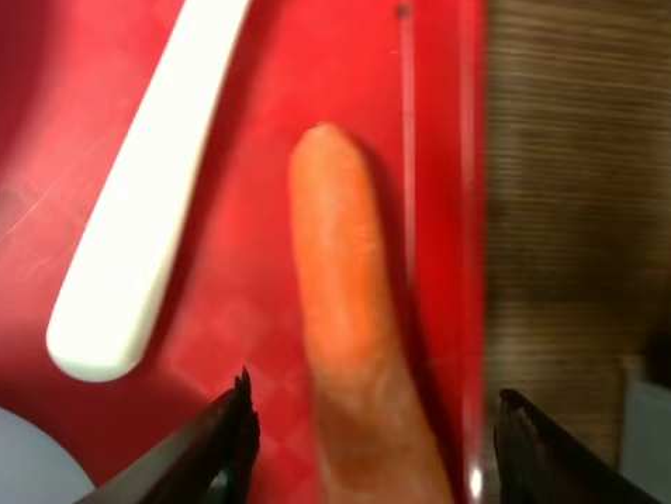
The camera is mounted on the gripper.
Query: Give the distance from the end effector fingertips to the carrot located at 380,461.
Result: The fingertips are 1.7 centimetres from the carrot located at 380,461.
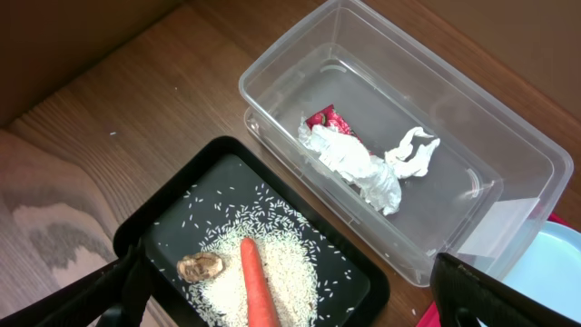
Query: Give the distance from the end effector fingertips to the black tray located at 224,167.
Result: The fingertips are 31.0 centimetres from the black tray located at 224,167.
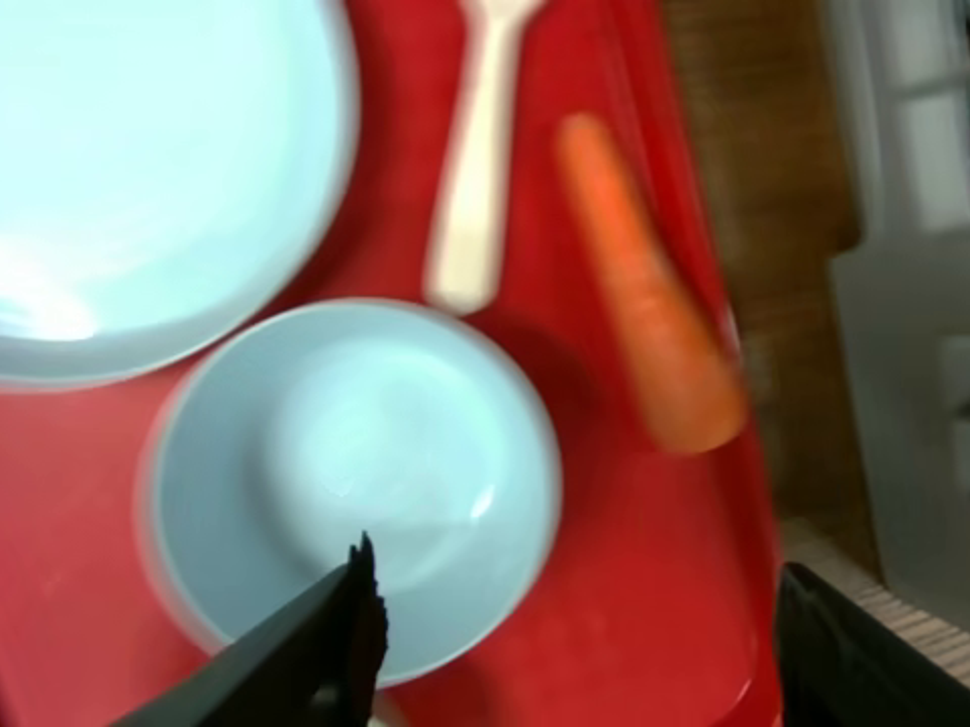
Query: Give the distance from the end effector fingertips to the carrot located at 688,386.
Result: The fingertips are 14.7 centimetres from the carrot located at 688,386.
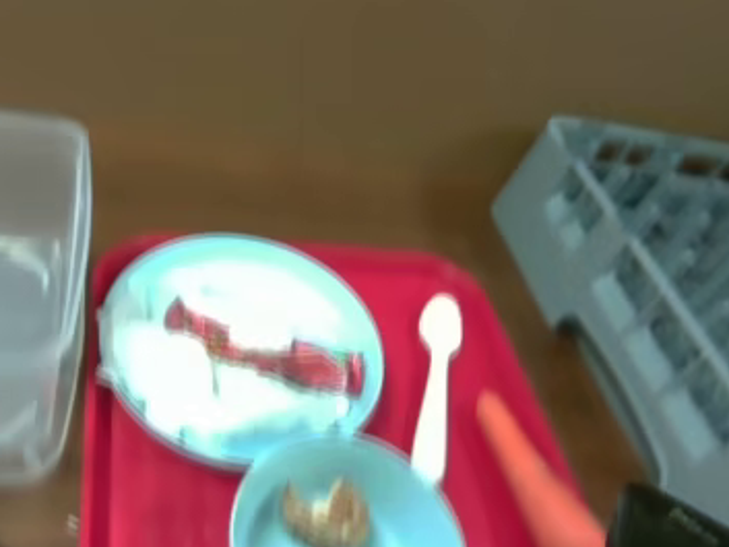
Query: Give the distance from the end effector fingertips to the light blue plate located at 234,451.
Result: The fingertips are 29.5 centimetres from the light blue plate located at 234,451.
